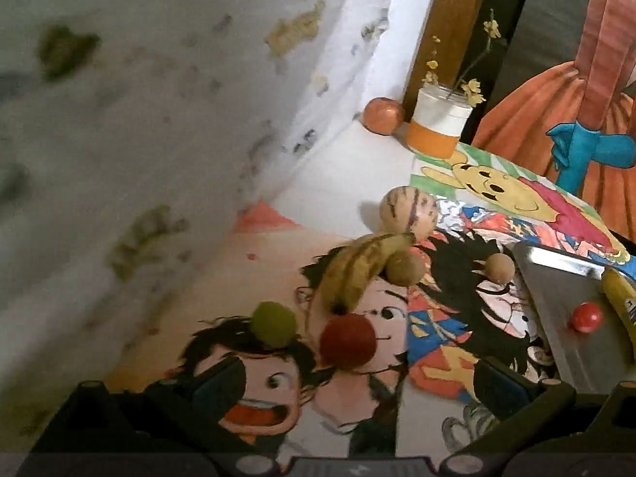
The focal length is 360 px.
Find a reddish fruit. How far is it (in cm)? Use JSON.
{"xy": [349, 343], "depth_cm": 19.5}
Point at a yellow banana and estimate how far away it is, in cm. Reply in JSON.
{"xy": [631, 308], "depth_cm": 29.7}
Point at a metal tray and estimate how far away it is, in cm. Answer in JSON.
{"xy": [594, 362], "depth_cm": 26.1}
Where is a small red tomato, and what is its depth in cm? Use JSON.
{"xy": [586, 318], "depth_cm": 27.6}
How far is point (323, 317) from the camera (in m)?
0.232
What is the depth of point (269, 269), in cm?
24.9
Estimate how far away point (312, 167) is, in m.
0.385
